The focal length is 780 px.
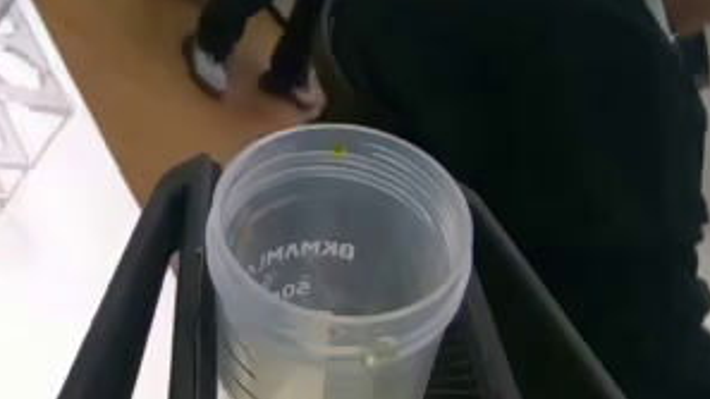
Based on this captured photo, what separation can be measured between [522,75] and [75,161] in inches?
13.91

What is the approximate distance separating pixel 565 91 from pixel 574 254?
0.122 metres

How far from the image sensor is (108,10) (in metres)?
2.231

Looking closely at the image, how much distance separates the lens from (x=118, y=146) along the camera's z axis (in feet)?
5.874

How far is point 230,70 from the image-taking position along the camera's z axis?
2559 millimetres

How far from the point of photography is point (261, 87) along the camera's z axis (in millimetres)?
2628

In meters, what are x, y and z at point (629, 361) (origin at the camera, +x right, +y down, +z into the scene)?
(0.210, 0.126, 0.628)

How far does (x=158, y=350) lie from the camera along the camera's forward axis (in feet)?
1.238

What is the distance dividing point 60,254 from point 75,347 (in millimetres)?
56

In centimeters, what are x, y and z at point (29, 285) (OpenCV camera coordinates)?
(-15.1, 4.0, 34.3)

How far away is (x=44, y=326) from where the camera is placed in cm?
33.4

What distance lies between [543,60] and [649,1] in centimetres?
13.6

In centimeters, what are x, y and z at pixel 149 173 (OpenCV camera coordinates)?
(-49.4, -6.3, 181.7)

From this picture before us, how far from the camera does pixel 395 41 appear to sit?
708 millimetres

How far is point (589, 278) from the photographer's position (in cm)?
61.0

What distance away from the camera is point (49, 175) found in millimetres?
406

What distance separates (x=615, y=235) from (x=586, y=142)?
7.2 centimetres

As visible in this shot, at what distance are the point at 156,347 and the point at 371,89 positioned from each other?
0.387 metres
